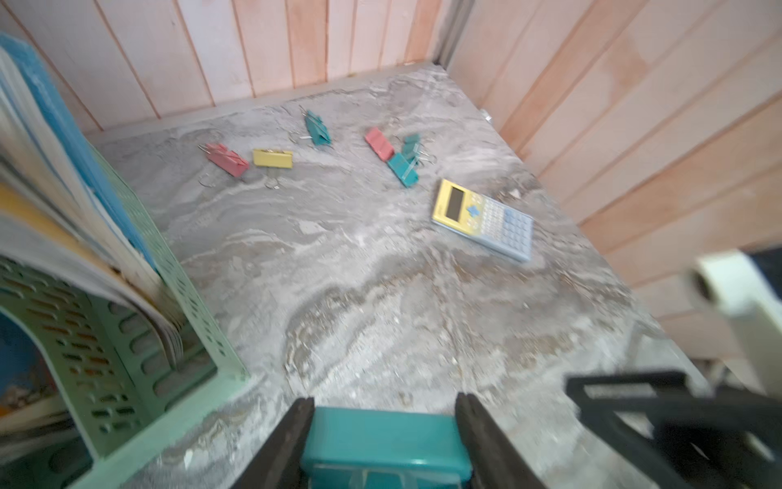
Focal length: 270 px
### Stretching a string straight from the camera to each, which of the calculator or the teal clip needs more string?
the calculator

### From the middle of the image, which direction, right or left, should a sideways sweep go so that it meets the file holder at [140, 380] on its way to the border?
left

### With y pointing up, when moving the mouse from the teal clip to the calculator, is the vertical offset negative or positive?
positive

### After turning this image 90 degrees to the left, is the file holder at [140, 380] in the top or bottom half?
bottom

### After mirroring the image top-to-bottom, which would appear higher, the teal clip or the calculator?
the teal clip

